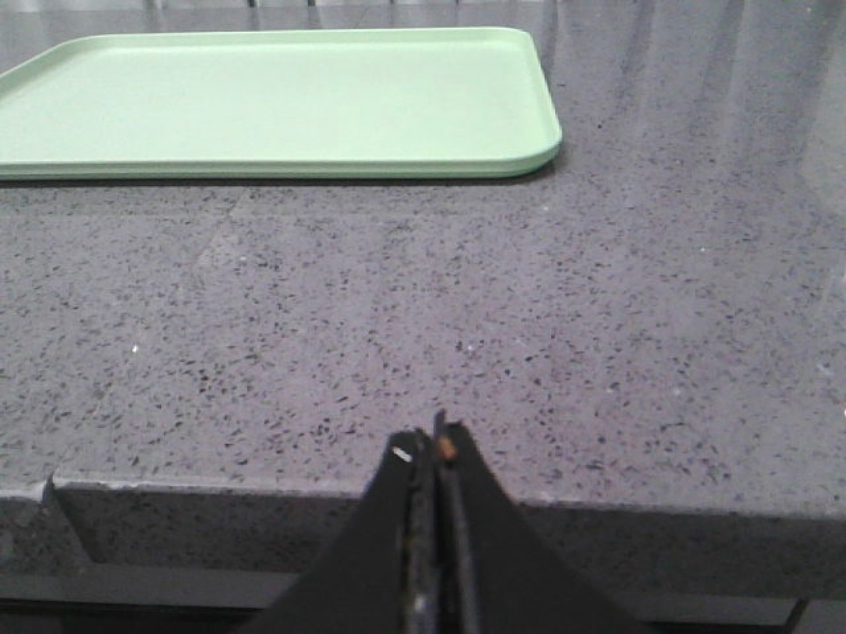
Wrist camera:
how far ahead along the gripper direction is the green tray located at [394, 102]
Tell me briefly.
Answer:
Estimated 33.9 cm.
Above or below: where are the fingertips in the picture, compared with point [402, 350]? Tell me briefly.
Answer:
In the picture, the fingertips are below point [402, 350].
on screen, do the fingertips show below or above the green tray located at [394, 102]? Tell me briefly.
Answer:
The fingertips appear below the green tray located at [394, 102] in the photo.
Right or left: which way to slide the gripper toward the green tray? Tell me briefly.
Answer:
Left, I think.
